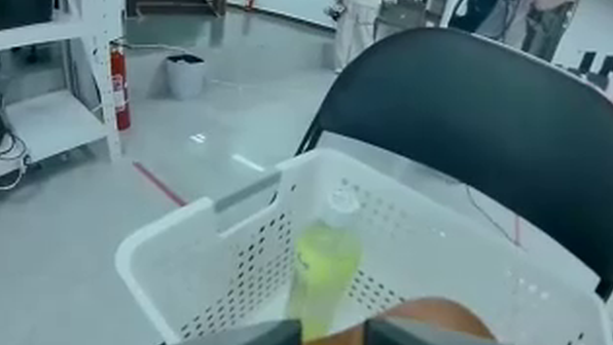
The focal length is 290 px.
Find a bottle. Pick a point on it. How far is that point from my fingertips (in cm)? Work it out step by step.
Where the fingertips would meet: pixel (351, 309), depth ≈ 11.0 cm
Bottle: pixel (327, 250), depth ≈ 25.3 cm
Ahead = object depth - fingertip depth = 25.3 - 11.0 = 14.3 cm
Right of the fingertips ≈ -1.1 cm
Down from the fingertips ≈ 1.3 cm
Distance = √(ahead² + right² + down²) = √(14.3² + (-1.1)² + 1.3²) = 14.4 cm
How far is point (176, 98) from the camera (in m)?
1.795
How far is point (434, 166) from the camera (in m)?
0.362
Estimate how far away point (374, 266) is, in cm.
35.7
